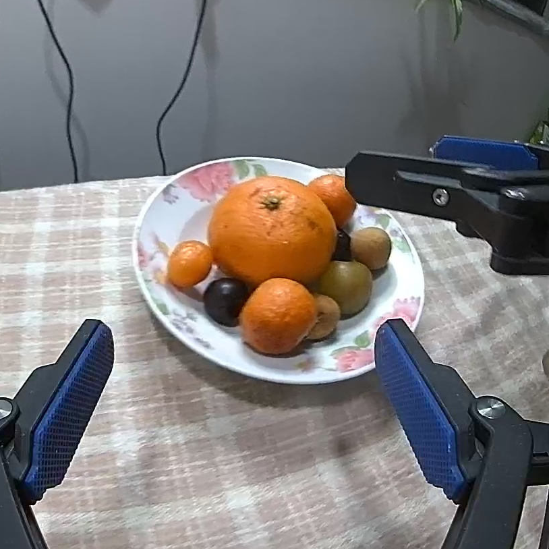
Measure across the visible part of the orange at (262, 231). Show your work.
Actual span ≈ 7.0 cm
Edge pixels: (208, 235), (334, 226)
Span in the image = √((334 − 208)² + (235 − 226)²) = 126 px
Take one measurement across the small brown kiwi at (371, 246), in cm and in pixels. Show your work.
Actual span ≈ 2.6 cm
Edge pixels: (371, 227), (371, 270)
Span in the image = 270 − 227 = 43 px
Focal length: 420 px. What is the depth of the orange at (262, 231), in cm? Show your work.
Depth = focal length × actual span / span in the image = 420 × 7.0 / 126 = 23.3 cm
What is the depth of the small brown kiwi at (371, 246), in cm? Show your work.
Depth = focal length × actual span / span in the image = 420 × 2.6 / 43 = 25.4 cm
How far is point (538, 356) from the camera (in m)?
0.240
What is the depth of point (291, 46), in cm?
46.7
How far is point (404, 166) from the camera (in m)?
0.127
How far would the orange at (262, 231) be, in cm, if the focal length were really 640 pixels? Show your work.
Depth = focal length × actual span / span in the image = 640 × 7.0 / 126 = 35.6 cm
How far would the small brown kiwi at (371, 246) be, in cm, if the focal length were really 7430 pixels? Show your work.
Depth = focal length × actual span / span in the image = 7430 × 2.6 / 43 = 449.3 cm
